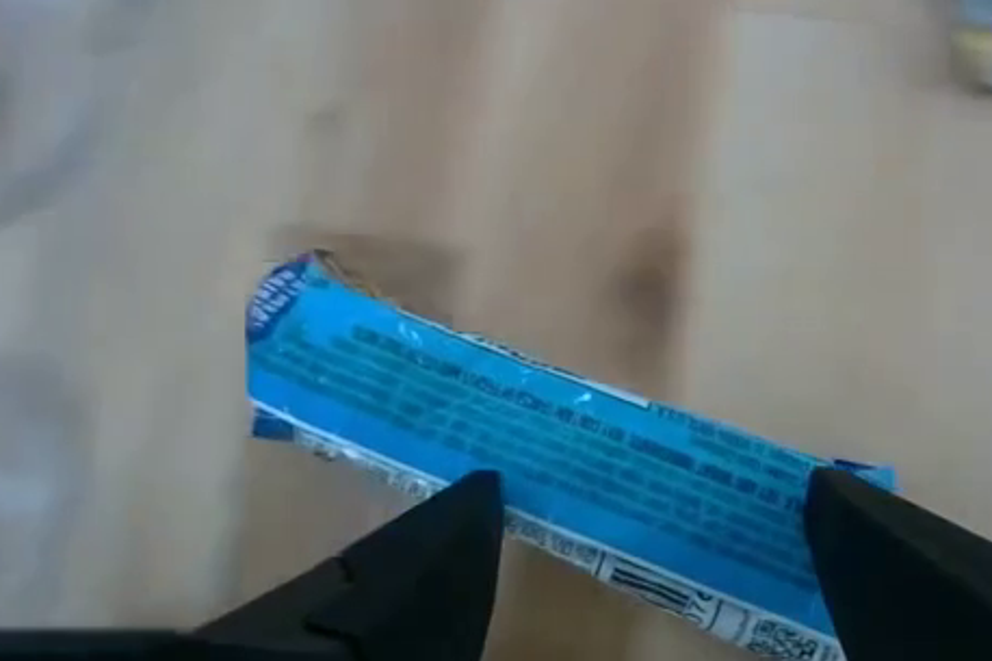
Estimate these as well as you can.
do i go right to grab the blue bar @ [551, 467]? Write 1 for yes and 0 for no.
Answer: 0
